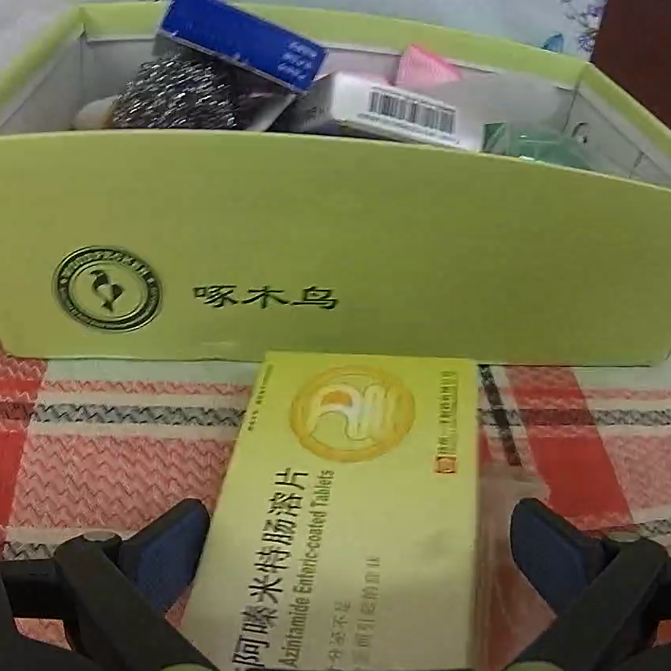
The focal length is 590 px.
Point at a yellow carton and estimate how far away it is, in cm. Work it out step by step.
Pixel: (342, 537)
Edge pixels: (213, 517), (477, 524)
Span in the image = √((477 - 213)² + (524 - 517)²) = 264 px
Actual span ≈ 6.4 cm
Depth = focal length · actual span / span in the image = 590 · 6.4 / 264 = 14.3 cm
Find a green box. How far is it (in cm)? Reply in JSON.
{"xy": [109, 243], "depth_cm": 16.0}
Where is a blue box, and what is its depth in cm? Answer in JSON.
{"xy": [201, 21], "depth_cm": 16.0}
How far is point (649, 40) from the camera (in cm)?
29.6
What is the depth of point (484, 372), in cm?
22.6
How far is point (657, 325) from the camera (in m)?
0.23
